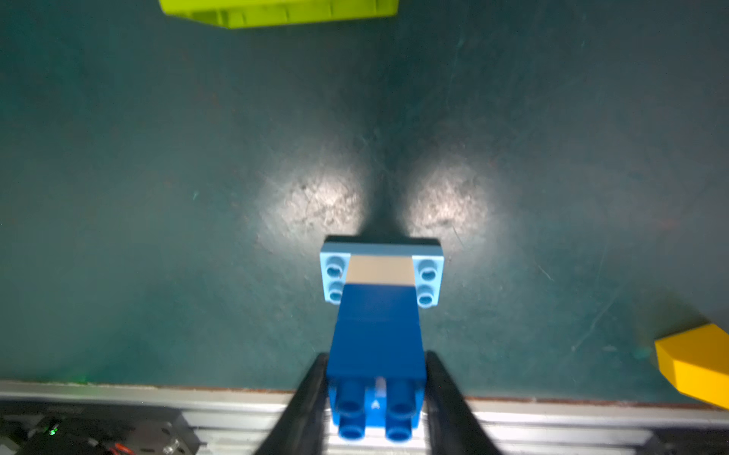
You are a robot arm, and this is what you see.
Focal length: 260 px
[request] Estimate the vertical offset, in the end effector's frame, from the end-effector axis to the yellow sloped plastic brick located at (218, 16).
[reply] up by 0.108 m
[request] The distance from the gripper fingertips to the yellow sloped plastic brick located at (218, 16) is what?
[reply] 0.127 m
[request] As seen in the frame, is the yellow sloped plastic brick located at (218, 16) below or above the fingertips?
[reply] above
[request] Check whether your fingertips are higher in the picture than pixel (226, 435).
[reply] yes
